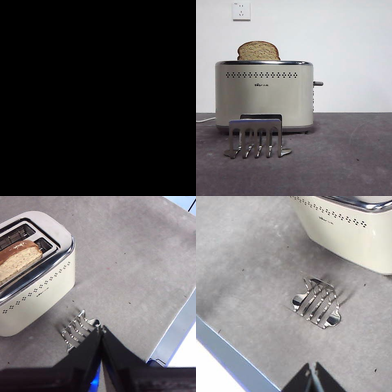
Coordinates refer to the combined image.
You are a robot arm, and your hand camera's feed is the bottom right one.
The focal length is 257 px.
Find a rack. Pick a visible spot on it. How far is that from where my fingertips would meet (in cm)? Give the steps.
Where the fingertips would meet: at (314, 381), depth ≈ 12.3 cm
Rack: at (318, 303), depth ≈ 51.0 cm
Ahead = object depth - fingertip depth = 51.0 - 12.3 = 38.7 cm
Right of the fingertips ≈ 1.1 cm
Down from the fingertips ≈ -6.2 cm
Total distance = √(ahead² + right² + down²) = √(38.7² + 1.1² + (-6.2)²) = 39.2 cm
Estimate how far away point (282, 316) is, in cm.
52.8
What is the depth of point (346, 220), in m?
0.38
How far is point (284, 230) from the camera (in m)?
0.62
